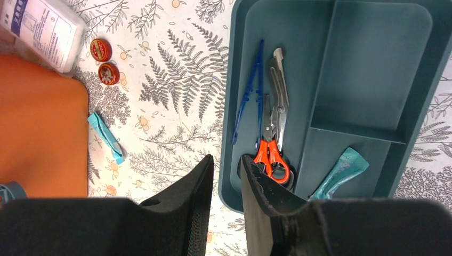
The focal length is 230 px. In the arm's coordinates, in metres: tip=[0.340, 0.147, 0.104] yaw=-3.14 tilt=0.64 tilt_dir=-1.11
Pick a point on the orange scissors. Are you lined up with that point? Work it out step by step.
Orange scissors: pixel (268, 157)
Where the gripper would land if lowered straight down: (257, 120)
Error right in the picture: about 0.014 m
Error up in the picture: about -0.037 m
Picture right, in the arm's axes = (cos(yaw), sin(yaw)) = (cos(-3.14), sin(-3.14)) = (-1.000, -0.002)
Picture up, in the arm's axes = (-sin(yaw), cos(yaw)) = (0.002, -1.000)
Move = error right * picture right + error up * picture up = 0.014 * (-1.000, -0.002) + (-0.037) * (0.002, -1.000) = (-0.014, 0.037) m
Target = tip + move = (0.340, 0.147) + (-0.014, 0.037) = (0.326, 0.184) m
Length of the move = sqrt((-0.014)^2 + 0.037^2) = 0.040 m
Lined up (within 0.02 m)? 0.040 >= 0.02, so no
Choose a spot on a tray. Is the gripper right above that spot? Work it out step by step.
Tray: pixel (366, 48)
Where the gripper would land if lowered straight down: (257, 120)
Error right in the picture: about 0.089 m
Error up in the picture: about 0.070 m
Picture right, in the arm's axes = (cos(yaw), sin(yaw)) = (cos(-3.14), sin(-3.14)) = (-1.000, -0.002)
Picture up, in the arm's axes = (-sin(yaw), cos(yaw)) = (0.002, -1.000)
Move = error right * picture right + error up * picture up = 0.089 * (-1.000, -0.002) + 0.070 * (0.002, -1.000) = (-0.089, -0.070) m
Target = tip + move = (0.340, 0.147) + (-0.089, -0.070) = (0.251, 0.077) m
Length of the move = sqrt((-0.089)^2 + (-0.070)^2) = 0.113 m
Lined up (within 0.02 m)? 0.113 >= 0.02, so no
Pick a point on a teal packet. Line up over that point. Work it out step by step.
Teal packet: pixel (95, 120)
Where the gripper would land if lowered straight down: (257, 120)
Error right in the picture: about -0.218 m
Error up in the picture: about -0.016 m
Picture right, in the arm's axes = (cos(yaw), sin(yaw)) = (cos(-3.14), sin(-3.14)) = (-1.000, -0.002)
Picture up, in the arm's axes = (-sin(yaw), cos(yaw)) = (0.002, -1.000)
Move = error right * picture right + error up * picture up = -0.218 * (-1.000, -0.002) + (-0.016) * (0.002, -1.000) = (0.218, 0.016) m
Target = tip + move = (0.340, 0.147) + (0.218, 0.016) = (0.558, 0.163) m
Length of the move = sqrt(0.218^2 + 0.016^2) = 0.219 m
Lined up already (within 0.02 m)? 0.219 >= 0.02, so no
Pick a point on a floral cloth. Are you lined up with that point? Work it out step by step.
Floral cloth: pixel (160, 110)
Where the gripper would land if lowered straight down: (257, 120)
Error right in the picture: about -0.117 m
Error up in the picture: about 0.002 m
Picture right, in the arm's axes = (cos(yaw), sin(yaw)) = (cos(-3.14), sin(-3.14)) = (-1.000, -0.002)
Picture up, in the arm's axes = (-sin(yaw), cos(yaw)) = (0.002, -1.000)
Move = error right * picture right + error up * picture up = -0.117 * (-1.000, -0.002) + 0.002 * (0.002, -1.000) = (0.117, -0.002) m
Target = tip + move = (0.340, 0.147) + (0.117, -0.002) = (0.457, 0.145) m
Length of the move = sqrt(0.117^2 + (-0.002)^2) = 0.117 m
Lined up (within 0.02 m)? 0.117 >= 0.02, so no
